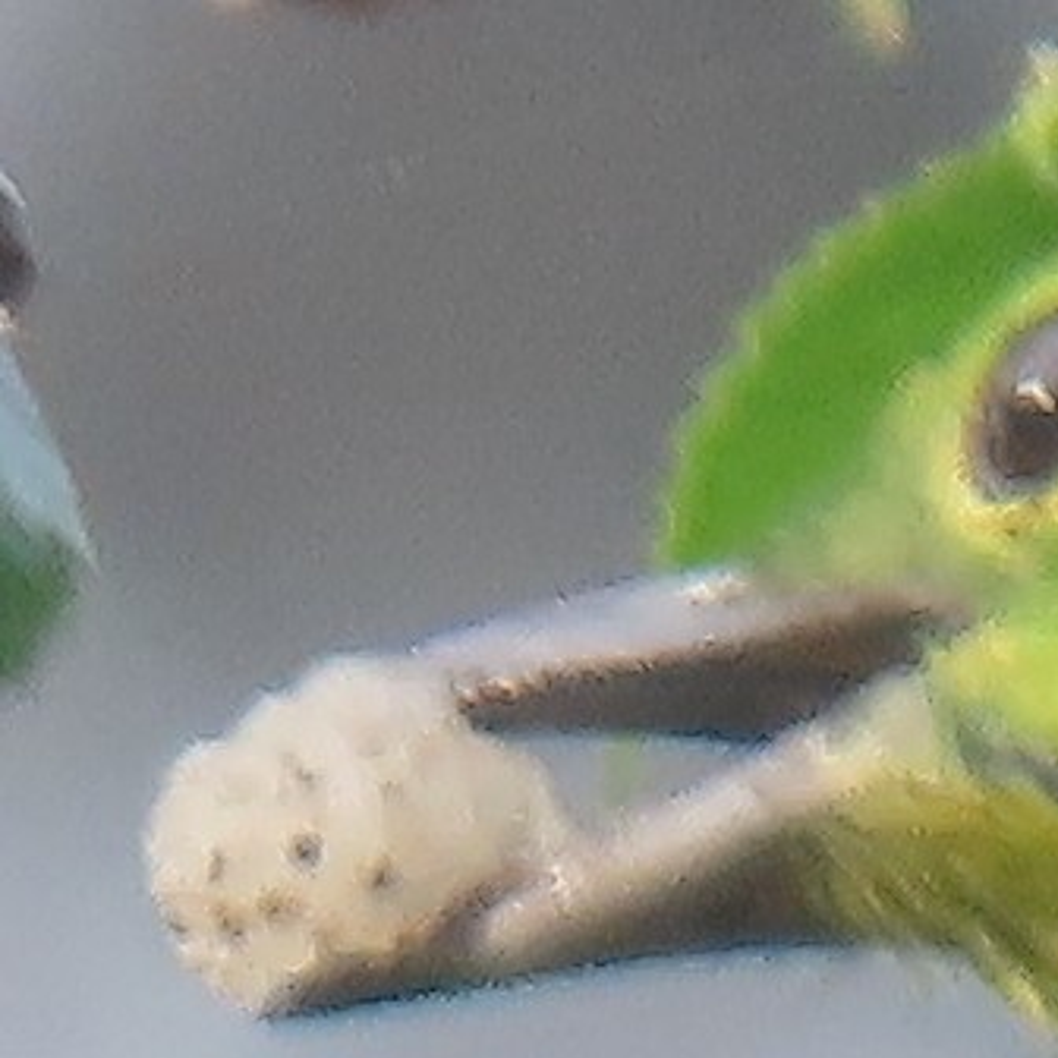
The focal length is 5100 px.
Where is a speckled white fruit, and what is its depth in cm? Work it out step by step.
Pixel: (338, 829)
Edges: (159, 905), (524, 754)
Apparent size = sqrt((524 - 159)**2 + (905 - 754)**2) = 395 px
Actual size ~ 1.1 cm
Depth = focal length * actual size / apparent size = 5100 * 1.1 / 395 = 14.2 cm
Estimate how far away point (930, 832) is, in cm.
15.3
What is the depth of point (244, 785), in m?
0.143
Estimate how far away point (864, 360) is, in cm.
16.7
